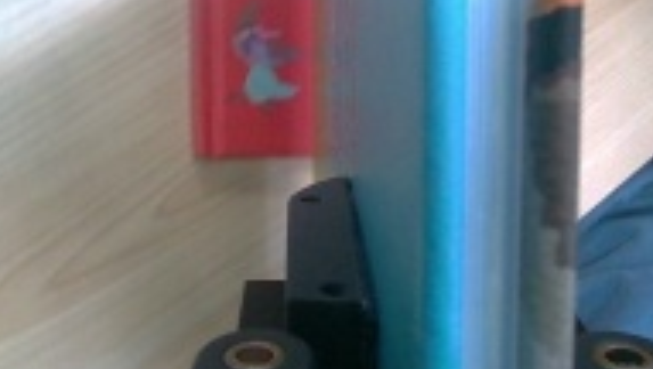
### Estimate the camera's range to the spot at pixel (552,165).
Along the camera's viewing axis, the spot at pixel (552,165) is 2.4 inches out.

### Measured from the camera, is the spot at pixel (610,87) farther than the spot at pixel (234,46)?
Yes

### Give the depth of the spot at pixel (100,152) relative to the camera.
The distance between the lens and the spot at pixel (100,152) is 11.3 inches.

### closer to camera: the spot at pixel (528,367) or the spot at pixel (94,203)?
Of the spot at pixel (528,367) and the spot at pixel (94,203), nearest the camera position is the spot at pixel (528,367).

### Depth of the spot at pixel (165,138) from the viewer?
From the lens, the spot at pixel (165,138) is about 11.8 inches away.

